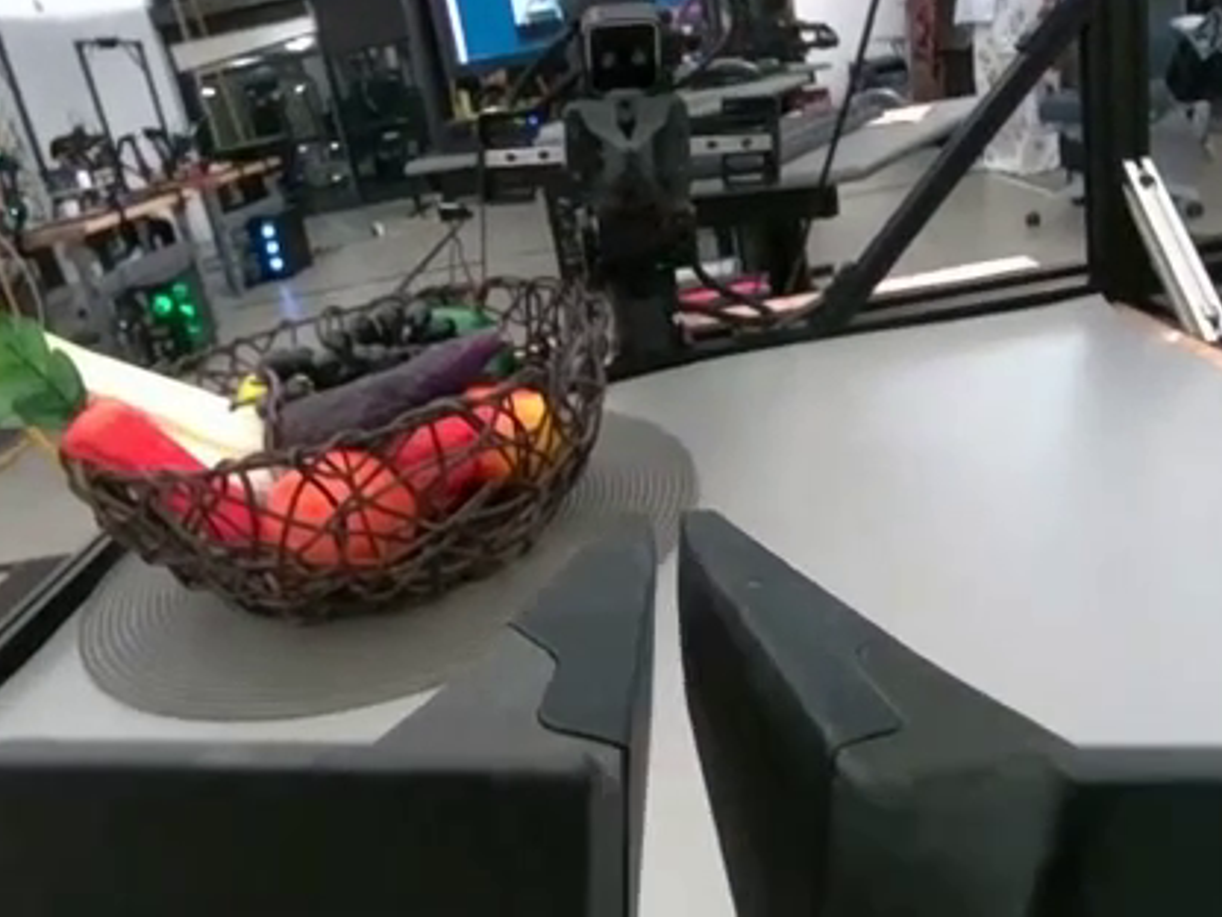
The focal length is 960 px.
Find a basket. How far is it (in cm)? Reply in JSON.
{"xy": [330, 530], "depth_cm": 43.2}
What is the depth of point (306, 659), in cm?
45.8
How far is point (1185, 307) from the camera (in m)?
0.635
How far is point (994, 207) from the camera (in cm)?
442.2
